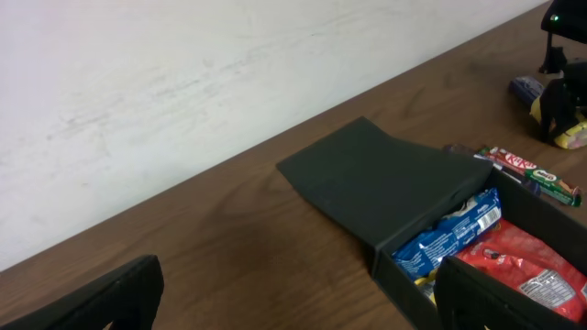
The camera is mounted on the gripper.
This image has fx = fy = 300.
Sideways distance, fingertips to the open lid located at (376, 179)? 4.7 inches to the right.
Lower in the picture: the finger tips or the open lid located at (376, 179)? The finger tips.
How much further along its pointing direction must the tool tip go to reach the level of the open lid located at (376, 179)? 12.5 inches.
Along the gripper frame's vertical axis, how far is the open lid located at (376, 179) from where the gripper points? 5.6 inches down.
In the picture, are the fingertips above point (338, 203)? No.
